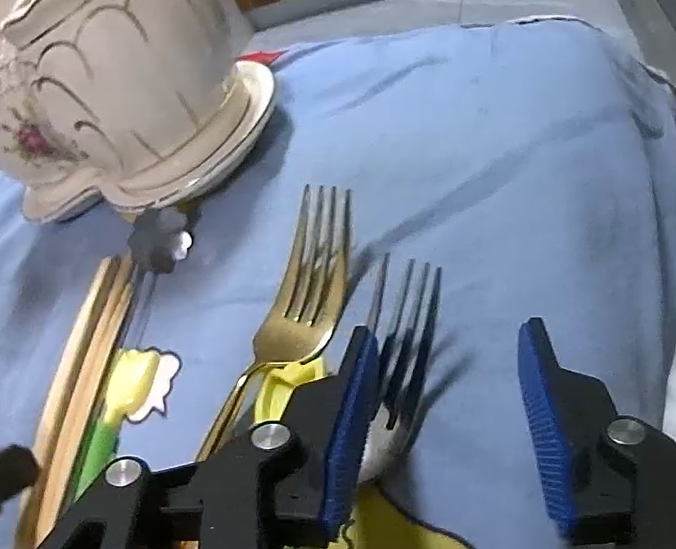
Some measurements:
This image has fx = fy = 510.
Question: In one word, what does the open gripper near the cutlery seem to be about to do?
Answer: Grasp

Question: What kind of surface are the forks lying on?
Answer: A light blue cloth

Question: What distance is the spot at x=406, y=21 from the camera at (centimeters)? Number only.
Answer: 131.5

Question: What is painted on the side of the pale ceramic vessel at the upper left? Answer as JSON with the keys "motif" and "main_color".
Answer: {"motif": "flower", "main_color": "pink"}

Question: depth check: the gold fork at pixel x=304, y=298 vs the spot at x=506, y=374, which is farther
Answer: gold fork at pixel x=304, y=298

